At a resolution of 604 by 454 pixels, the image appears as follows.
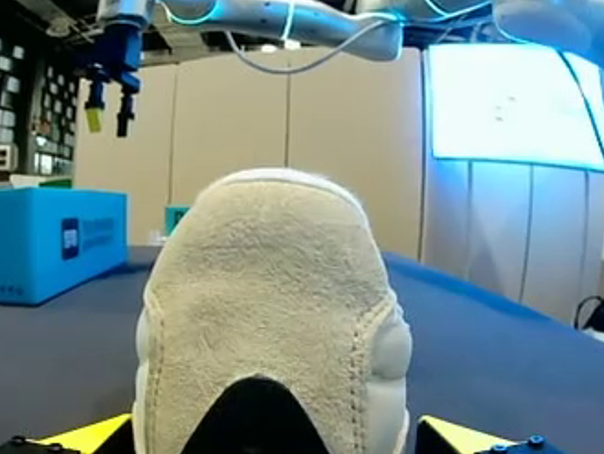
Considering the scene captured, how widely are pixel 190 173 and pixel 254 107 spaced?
1.917 feet

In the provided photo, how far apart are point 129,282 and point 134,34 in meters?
0.412

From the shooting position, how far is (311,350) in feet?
0.221

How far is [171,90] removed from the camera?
2.393 metres

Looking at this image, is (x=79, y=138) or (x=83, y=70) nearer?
(x=83, y=70)

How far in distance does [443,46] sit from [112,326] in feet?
7.024

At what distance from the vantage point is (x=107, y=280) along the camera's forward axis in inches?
21.17

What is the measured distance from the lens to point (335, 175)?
7.422ft

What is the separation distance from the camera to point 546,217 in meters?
2.208

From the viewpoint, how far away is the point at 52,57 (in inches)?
205.12

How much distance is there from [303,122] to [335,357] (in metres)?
2.292

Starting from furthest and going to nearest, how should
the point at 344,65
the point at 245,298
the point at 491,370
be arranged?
1. the point at 344,65
2. the point at 491,370
3. the point at 245,298

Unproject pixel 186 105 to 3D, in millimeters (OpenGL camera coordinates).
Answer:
(-739, 808, -2380)

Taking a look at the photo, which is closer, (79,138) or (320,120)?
(320,120)

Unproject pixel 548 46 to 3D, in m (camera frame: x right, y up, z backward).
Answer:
(0.343, 0.262, -0.421)

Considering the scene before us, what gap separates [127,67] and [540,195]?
2481 mm

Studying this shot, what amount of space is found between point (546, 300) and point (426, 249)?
993 millimetres

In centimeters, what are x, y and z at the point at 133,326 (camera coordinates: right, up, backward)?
(-16.3, -9.3, -34.1)

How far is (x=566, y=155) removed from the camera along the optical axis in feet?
5.174

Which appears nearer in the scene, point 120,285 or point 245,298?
point 245,298

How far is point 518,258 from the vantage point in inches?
89.09

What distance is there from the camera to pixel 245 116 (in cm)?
232.4

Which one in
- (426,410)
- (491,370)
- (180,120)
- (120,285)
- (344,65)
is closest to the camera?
(426,410)
